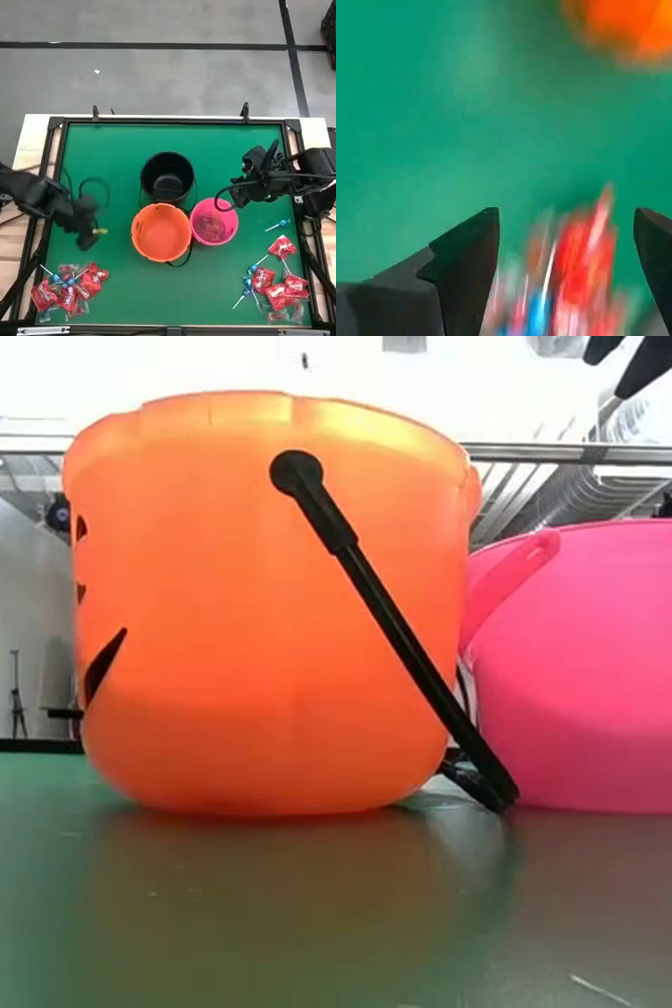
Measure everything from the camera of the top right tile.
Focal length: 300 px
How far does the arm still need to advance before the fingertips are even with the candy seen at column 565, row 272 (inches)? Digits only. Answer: 5.5
